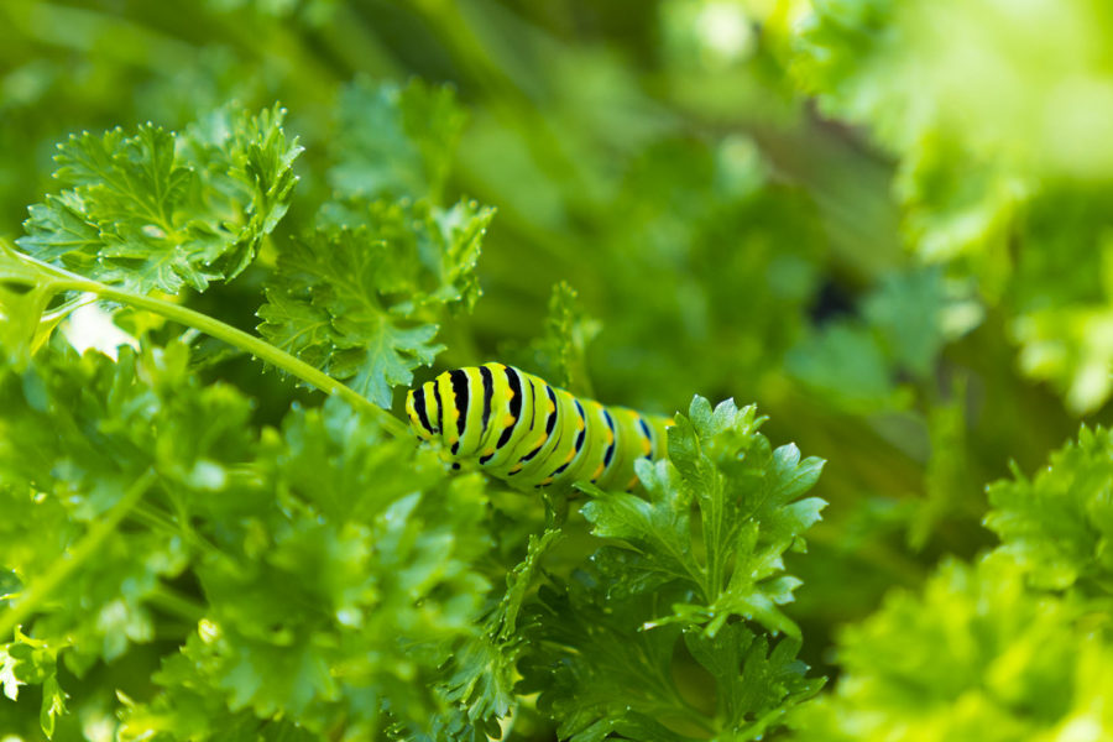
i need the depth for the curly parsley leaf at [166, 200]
about 13.9 centimeters

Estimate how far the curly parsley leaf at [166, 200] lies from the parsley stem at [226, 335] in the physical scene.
about 1.9 centimeters

